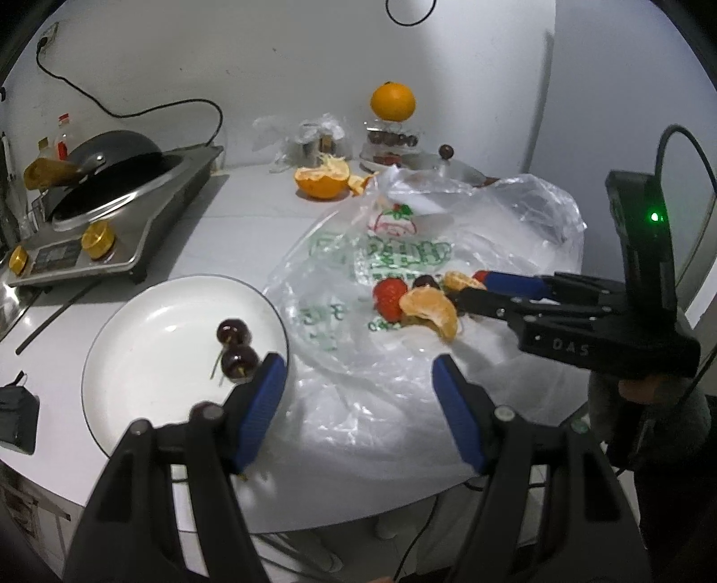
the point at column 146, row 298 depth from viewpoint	204mm
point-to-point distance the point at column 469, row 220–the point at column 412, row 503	296mm
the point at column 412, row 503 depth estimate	139mm
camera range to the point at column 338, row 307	255mm
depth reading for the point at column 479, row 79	559mm
